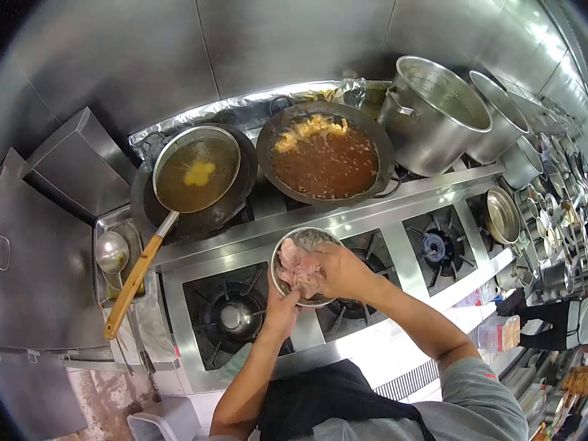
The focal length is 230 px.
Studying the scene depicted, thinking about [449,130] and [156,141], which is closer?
[449,130]

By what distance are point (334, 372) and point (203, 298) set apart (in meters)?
0.477

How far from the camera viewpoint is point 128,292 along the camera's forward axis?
0.383m

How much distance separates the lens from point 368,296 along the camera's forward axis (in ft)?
1.106

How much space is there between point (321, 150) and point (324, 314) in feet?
1.659

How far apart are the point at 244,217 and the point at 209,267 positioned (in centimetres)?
23.2

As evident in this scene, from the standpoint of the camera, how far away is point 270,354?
14.21 inches

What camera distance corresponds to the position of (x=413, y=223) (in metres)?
0.776

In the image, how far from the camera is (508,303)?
4.334 ft

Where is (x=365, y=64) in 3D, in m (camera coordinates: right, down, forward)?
(0.267, -0.604, 0.684)

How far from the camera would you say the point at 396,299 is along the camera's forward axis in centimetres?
33.0

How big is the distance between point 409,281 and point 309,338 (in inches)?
15.48

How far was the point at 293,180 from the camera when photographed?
622 millimetres

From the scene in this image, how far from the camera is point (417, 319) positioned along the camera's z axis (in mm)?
312

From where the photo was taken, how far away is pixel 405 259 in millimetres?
724

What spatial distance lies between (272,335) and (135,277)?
0.338 metres

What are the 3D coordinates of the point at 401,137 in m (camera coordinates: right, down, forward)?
(0.360, -0.284, 0.665)

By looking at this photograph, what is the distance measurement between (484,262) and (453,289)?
0.809 ft

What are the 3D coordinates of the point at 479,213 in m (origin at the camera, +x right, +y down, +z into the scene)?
(0.857, -0.044, 0.783)
